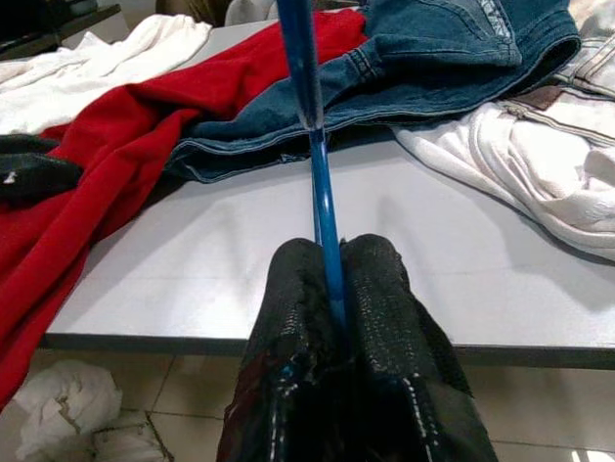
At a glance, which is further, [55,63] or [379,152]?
[55,63]

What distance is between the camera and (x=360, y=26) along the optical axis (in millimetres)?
376

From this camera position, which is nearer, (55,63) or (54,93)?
(54,93)

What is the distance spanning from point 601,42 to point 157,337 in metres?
0.34

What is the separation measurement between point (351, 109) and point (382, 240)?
0.24m

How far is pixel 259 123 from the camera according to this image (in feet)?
1.02

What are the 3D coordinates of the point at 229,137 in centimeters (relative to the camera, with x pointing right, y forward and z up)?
(-6.2, 31.1, 7.4)

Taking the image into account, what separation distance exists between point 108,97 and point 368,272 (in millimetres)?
270

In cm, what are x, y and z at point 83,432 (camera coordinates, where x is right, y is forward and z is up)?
(-49.1, 86.9, -44.1)

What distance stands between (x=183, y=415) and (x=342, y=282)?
38.63 inches

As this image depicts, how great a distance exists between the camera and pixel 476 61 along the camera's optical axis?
0.27 metres

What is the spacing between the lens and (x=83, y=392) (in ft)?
3.12

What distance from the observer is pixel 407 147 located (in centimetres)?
29.6

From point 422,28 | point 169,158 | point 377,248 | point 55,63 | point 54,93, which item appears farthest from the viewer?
point 55,63

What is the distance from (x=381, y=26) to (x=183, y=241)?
284 millimetres

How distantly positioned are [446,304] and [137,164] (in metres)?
0.22

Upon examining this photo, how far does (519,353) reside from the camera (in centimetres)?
17.0

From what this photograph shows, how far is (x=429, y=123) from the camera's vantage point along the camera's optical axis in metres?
0.30

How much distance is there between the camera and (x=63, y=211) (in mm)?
238

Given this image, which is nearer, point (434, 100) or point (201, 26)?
point (434, 100)

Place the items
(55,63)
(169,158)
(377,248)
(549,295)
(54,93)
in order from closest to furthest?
(377,248) < (549,295) < (169,158) < (54,93) < (55,63)

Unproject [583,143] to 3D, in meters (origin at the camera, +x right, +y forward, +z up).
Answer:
(0.165, 0.234, 0.052)

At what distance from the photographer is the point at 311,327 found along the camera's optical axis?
6.2 centimetres
